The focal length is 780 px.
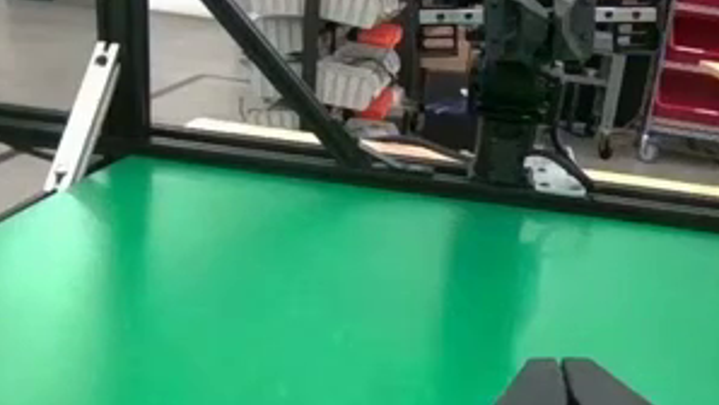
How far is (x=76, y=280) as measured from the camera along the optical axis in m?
0.516

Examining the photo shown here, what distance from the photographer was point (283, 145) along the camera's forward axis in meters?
0.803

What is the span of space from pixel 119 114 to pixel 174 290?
1.021 feet

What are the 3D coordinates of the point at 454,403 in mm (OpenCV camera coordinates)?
(50, 106, 405)

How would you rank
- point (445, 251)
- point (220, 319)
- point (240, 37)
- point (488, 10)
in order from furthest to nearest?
point (240, 37) → point (445, 251) → point (488, 10) → point (220, 319)

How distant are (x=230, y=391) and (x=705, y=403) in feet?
0.856

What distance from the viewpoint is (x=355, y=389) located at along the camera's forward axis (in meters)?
0.413

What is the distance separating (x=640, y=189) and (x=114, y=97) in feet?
1.662

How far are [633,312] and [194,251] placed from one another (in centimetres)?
31.1

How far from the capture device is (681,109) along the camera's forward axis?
166.07 inches

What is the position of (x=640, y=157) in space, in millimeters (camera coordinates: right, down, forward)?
(1579, -254, 4265)

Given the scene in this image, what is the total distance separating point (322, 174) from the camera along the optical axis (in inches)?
29.78

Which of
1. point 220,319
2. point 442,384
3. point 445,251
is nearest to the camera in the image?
point 442,384

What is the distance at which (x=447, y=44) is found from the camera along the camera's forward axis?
23.44 inches

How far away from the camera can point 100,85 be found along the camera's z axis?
733mm

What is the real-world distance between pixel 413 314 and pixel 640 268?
0.218 meters

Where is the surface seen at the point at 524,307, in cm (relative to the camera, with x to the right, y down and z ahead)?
(11.3, 7.2, 52.3)

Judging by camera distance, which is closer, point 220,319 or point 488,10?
point 220,319

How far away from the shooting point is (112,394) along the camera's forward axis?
0.397 metres

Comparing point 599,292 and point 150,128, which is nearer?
point 599,292

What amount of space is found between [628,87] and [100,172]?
13.277 feet

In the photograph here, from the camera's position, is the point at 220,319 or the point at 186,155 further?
the point at 186,155

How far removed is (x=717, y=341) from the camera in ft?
1.619
